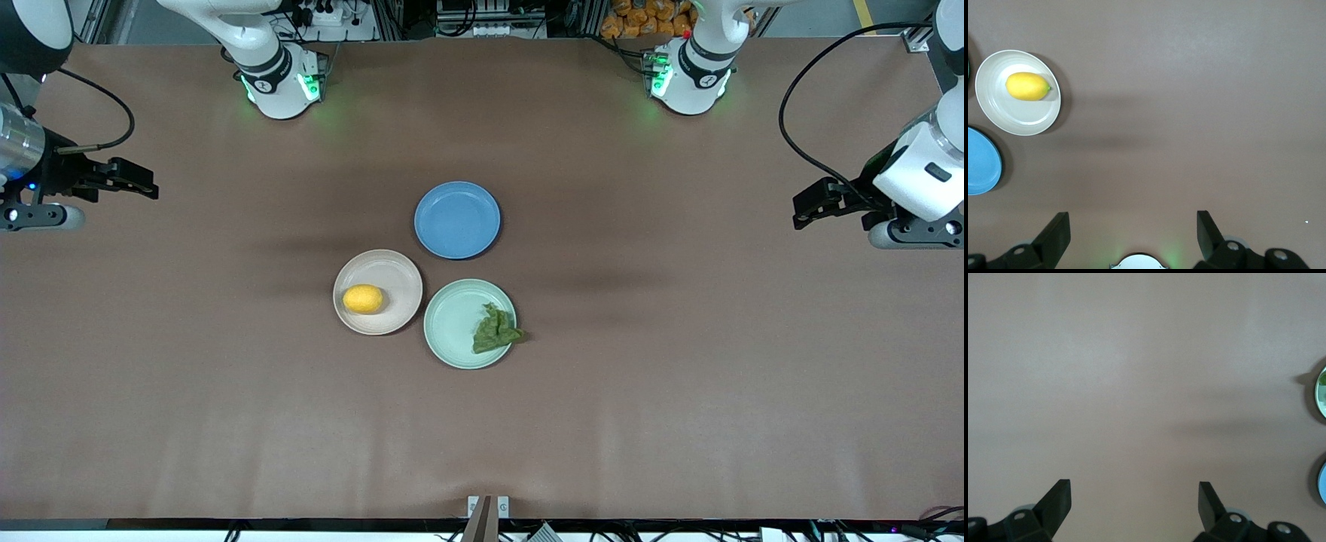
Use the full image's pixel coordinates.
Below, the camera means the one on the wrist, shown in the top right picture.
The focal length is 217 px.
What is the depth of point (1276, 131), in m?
0.54
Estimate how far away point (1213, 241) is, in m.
0.11
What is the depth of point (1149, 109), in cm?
53.1
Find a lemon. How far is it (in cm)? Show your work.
Location: (1026, 86)
Edges: (1028, 72), (1028, 100)
Apparent size = 100 - 72 = 28 px
True size ≈ 6.0 cm
Distance from the camera = focal length · true size / apparent size = 217 · 6.0 / 28 = 46.5 cm
